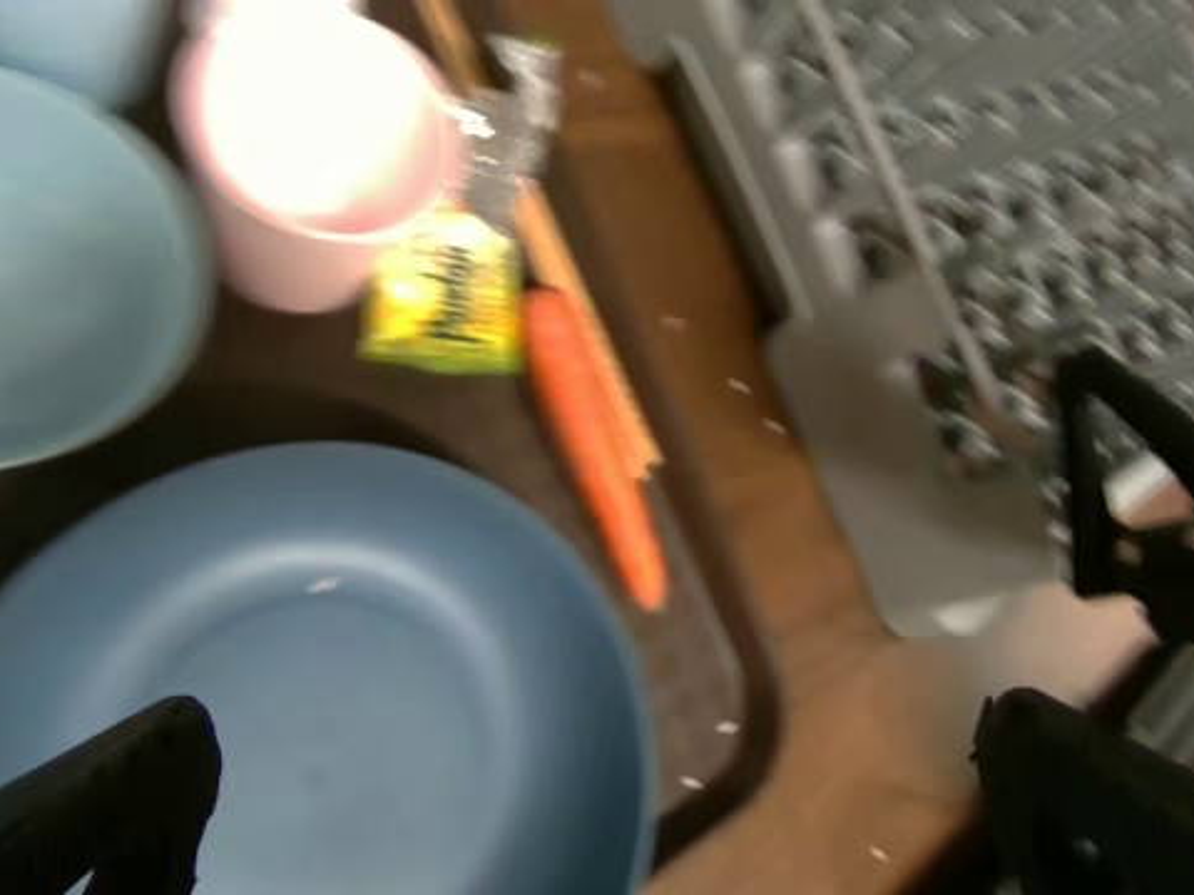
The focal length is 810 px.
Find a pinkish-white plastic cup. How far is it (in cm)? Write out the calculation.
Location: (299, 83)
Opposite edges: (197, 189), (451, 103)
Size in the image = √((451 − 197)² + (189 − 103)²) = 268 px
Physical size ≈ 7.9 cm
Distance from the camera = focal length × physical size / size in the image = 810 × 7.9 / 268 = 23.9 cm
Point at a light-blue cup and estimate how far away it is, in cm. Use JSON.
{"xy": [78, 41], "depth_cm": 23.7}
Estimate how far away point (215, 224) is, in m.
0.259
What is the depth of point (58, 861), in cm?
6.7
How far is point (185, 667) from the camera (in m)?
0.254
